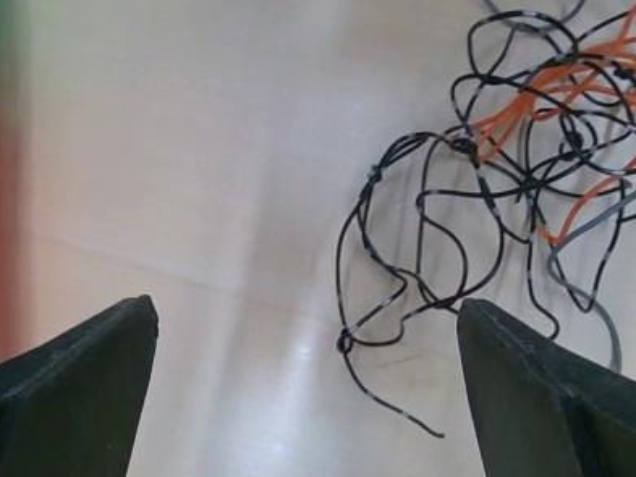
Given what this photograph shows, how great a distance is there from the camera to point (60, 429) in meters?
0.104

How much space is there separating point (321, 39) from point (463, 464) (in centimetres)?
15.8

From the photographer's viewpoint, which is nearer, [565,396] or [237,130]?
[565,396]

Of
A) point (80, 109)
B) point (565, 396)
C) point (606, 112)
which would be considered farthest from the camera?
point (80, 109)

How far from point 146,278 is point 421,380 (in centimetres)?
10.5

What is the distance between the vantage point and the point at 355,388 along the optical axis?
223 millimetres

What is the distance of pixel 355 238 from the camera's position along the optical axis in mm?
223

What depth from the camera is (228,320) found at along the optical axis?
22.8 cm

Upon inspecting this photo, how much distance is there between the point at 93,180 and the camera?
0.233 m

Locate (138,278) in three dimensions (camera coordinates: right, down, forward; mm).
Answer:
(-65, 15, 231)

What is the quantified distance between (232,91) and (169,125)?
0.026m

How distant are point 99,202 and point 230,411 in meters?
0.090

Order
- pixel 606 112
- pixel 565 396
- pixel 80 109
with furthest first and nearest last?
pixel 80 109, pixel 606 112, pixel 565 396

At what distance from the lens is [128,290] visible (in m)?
0.232

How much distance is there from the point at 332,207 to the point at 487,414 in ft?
0.354

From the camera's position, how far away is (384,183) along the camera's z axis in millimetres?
222

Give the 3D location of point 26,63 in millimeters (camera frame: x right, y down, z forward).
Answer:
(-108, -65, 236)

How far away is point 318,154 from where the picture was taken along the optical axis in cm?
22.4

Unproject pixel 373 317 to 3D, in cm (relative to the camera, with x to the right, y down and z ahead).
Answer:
(1.9, 2.8, 22.2)

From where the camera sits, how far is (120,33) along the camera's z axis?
0.232 m

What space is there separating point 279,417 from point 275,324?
34 mm

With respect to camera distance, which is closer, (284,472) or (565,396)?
(565,396)

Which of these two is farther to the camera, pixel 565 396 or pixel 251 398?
pixel 251 398
